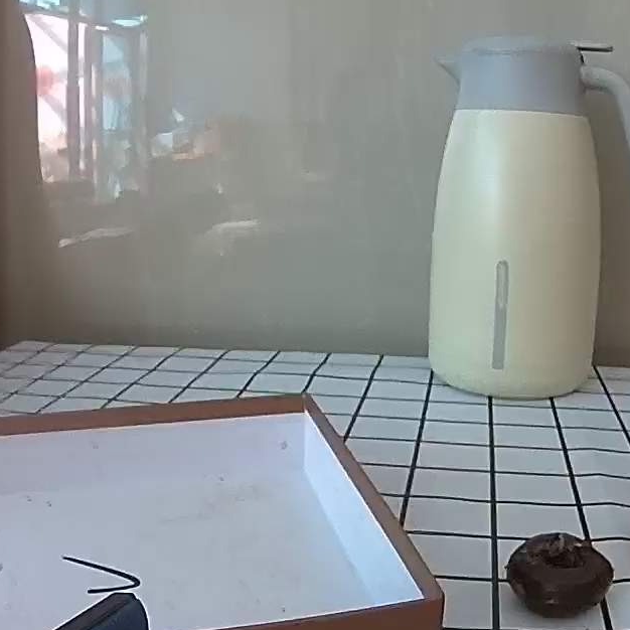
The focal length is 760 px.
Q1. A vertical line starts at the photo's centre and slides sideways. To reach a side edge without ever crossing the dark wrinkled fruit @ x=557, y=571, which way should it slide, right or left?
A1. left

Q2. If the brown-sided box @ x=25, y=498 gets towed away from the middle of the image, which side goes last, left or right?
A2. right

